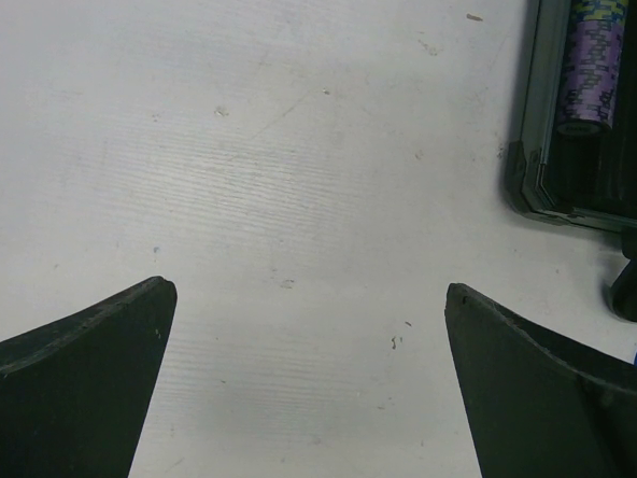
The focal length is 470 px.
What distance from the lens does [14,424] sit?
0.075 metres

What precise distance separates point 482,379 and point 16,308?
28.2 cm

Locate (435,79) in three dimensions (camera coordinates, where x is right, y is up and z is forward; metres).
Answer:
(0.083, 0.113, 0.328)

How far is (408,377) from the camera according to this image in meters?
0.319

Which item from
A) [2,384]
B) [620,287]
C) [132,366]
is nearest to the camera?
[2,384]

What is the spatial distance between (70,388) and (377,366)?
24.9cm

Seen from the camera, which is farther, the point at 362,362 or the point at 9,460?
the point at 362,362

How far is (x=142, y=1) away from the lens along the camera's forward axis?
0.300 m

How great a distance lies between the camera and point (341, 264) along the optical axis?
31.4 cm

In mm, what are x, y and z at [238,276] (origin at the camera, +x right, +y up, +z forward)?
(-52, -24, 304)

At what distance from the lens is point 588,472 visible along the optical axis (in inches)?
2.69

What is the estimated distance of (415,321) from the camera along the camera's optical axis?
32.1 cm

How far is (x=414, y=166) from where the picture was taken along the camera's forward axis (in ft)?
1.063

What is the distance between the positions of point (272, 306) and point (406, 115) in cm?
16.0

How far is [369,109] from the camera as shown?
320 mm

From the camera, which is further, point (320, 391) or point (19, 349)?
point (320, 391)

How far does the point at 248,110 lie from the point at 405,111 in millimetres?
108

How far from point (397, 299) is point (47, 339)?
252mm

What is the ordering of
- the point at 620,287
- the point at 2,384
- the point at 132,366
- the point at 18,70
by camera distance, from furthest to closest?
the point at 620,287 > the point at 18,70 > the point at 132,366 > the point at 2,384

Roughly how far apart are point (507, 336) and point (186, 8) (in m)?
0.296

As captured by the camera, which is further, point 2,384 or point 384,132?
point 384,132

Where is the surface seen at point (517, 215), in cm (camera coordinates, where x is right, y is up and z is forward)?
(14.4, 1.7, 33.5)

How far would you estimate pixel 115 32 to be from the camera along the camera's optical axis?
0.297m
